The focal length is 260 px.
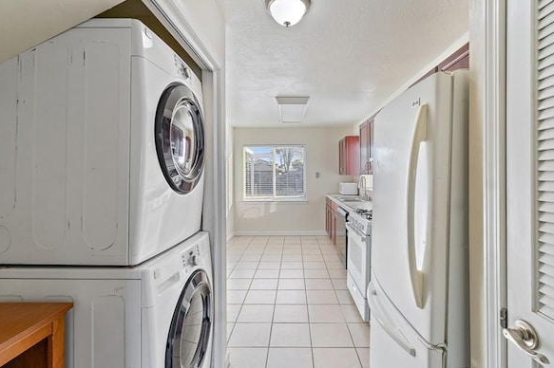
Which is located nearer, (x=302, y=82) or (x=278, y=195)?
(x=302, y=82)

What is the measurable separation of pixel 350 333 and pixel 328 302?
0.55 m

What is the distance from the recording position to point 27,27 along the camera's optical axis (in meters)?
0.87

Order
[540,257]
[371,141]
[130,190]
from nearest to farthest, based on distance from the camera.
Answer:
[540,257] < [130,190] < [371,141]

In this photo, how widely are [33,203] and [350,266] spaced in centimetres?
259

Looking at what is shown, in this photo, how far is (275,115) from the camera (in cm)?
450

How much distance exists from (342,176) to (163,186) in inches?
193

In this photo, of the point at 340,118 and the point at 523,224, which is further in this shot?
the point at 340,118

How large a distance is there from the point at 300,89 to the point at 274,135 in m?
2.50

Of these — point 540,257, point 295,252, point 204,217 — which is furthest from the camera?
point 295,252

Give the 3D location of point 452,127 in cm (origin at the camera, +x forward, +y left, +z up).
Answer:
(95, -67, 21)

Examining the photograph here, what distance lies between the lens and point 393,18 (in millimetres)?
1688

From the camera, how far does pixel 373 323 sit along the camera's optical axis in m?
1.50

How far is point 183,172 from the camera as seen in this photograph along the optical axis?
4.04 feet

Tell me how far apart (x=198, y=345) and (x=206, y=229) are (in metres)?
0.62

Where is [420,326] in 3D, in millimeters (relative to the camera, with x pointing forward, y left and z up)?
(1006, -567, -564)

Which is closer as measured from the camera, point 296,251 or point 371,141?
point 371,141

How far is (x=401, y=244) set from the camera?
1.10 meters

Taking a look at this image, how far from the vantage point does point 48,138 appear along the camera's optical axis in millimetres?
929

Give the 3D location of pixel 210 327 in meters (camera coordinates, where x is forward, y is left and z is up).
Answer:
(1.51, 0.38, -0.83)

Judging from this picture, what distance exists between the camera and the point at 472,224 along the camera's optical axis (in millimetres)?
945

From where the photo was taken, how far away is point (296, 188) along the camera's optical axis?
18.8 feet

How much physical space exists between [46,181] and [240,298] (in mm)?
2284
